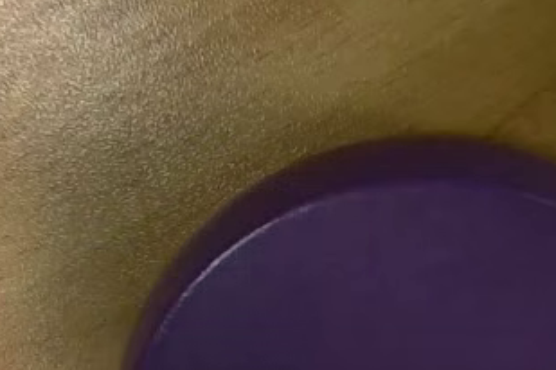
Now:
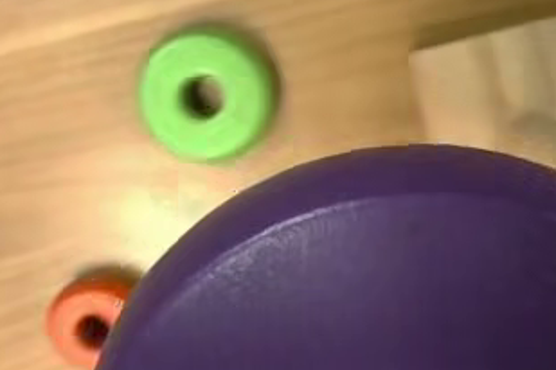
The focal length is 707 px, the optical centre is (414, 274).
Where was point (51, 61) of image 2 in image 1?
out of view
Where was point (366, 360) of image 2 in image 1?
moved
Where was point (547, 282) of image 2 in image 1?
moved
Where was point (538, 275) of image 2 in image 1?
moved
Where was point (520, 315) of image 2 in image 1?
moved
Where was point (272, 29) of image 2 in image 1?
out of view
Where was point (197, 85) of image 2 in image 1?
out of view
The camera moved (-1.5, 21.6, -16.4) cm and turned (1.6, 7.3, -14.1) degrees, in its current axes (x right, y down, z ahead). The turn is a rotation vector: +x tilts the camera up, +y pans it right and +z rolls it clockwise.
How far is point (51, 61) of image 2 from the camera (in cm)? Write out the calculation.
Same point in image 1: out of view, so can't triangulate
Depth by eye ≈ 28.3 cm
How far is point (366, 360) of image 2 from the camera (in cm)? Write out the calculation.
Same point in image 1: it moved, so can't triangulate
Depth by eye ≈ 7.0 cm
